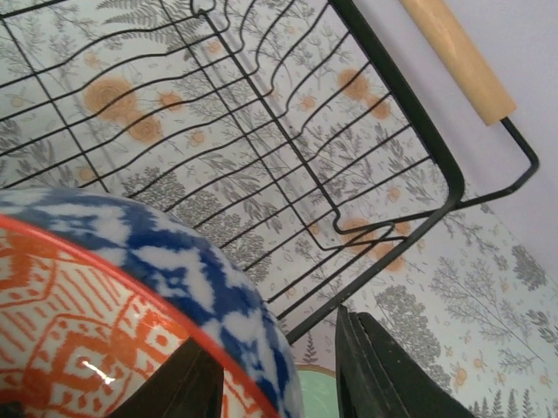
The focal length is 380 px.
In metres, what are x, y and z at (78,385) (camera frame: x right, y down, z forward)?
(-0.069, 0.061, 0.126)

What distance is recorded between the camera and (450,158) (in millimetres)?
251

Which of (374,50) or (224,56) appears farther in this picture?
(224,56)

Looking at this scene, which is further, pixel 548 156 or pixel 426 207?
pixel 426 207

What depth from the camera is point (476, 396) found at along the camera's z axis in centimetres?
38.5

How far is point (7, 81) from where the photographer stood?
0.326m

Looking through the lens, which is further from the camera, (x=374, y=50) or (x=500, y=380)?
(x=500, y=380)

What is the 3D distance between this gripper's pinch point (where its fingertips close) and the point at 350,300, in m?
0.290

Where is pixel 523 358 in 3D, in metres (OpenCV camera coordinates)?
(0.270, 0.165, 0.414)

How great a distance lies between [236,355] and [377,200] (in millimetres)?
368

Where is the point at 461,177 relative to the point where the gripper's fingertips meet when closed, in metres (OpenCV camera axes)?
(0.121, -0.056, 0.154)

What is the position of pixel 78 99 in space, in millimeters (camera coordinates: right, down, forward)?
(-186, -101, 341)

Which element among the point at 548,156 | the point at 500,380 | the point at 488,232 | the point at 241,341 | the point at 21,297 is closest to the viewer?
the point at 241,341

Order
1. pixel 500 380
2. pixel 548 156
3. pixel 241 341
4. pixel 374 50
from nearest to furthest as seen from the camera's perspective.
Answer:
pixel 241 341, pixel 374 50, pixel 548 156, pixel 500 380

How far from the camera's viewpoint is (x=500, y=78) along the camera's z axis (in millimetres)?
343

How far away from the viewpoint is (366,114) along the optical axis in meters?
0.433

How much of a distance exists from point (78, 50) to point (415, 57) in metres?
0.337

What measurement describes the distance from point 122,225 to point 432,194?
42.2cm

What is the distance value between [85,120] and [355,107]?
283 mm

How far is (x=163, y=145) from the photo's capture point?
354 mm

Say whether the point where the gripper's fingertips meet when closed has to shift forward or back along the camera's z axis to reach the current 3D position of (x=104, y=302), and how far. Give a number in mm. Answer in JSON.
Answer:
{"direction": "forward", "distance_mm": 28}

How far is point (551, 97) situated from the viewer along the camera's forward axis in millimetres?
323

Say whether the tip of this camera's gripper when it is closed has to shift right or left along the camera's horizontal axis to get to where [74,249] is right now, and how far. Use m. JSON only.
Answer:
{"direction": "left", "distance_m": 0.031}

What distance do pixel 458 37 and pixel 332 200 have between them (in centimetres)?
18.0

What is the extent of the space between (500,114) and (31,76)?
1.235 feet

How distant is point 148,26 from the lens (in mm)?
381

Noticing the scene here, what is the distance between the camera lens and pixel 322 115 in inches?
16.36
